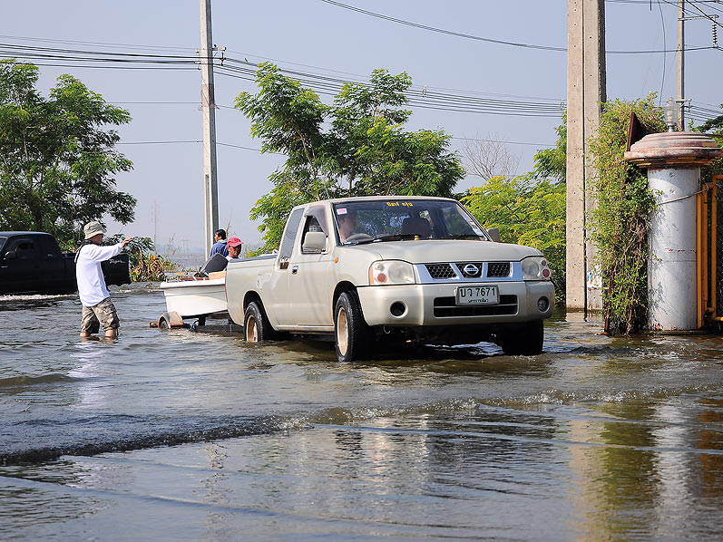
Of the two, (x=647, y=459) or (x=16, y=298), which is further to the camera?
(x=16, y=298)

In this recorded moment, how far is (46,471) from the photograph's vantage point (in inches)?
216

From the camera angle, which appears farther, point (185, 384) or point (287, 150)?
point (287, 150)

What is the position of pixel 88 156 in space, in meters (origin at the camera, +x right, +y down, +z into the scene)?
(-10.11, -4.25, 40.68)

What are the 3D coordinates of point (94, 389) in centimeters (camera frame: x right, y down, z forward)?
(-219, 97, 904)

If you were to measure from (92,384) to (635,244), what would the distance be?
21.9ft

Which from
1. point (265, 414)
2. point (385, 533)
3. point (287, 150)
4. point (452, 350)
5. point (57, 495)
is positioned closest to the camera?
point (385, 533)

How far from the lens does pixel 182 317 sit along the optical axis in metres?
16.8

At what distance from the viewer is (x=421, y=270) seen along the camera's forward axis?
33.7 feet

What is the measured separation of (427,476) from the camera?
16.8ft

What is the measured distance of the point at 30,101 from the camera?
134 ft

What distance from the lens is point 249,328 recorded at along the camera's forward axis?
1362 centimetres

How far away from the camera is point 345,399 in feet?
25.9

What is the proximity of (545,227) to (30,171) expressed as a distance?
79.2 feet

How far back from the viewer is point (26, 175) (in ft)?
133

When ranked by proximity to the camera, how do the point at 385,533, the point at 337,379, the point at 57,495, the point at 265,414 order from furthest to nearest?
the point at 337,379
the point at 265,414
the point at 57,495
the point at 385,533

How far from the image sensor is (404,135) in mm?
35087

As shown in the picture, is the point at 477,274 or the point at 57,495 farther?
the point at 477,274

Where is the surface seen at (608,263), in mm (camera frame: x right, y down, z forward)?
(2950, -92, 13102)

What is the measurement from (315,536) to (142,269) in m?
36.5

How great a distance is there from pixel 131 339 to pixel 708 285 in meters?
7.50

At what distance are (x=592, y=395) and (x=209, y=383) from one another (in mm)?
3267

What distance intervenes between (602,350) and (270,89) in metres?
24.2
